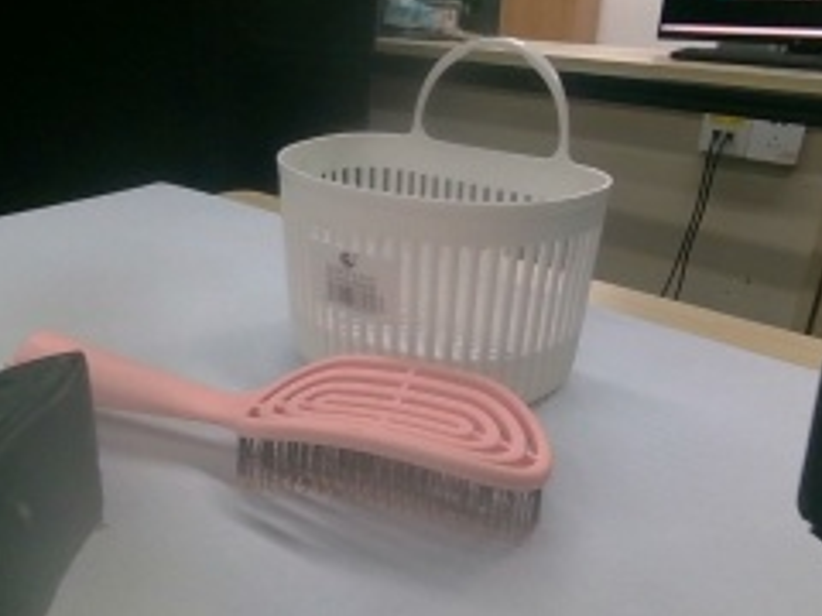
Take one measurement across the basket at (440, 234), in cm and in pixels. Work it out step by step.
Real size ≈ 14.1 cm
Edge pixels: (282, 174), (598, 234)
Size in pixels = √((598 - 282)² + (234 - 174)²) = 322 px
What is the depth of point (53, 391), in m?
0.080
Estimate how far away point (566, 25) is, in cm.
397.6
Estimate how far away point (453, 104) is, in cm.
170.2
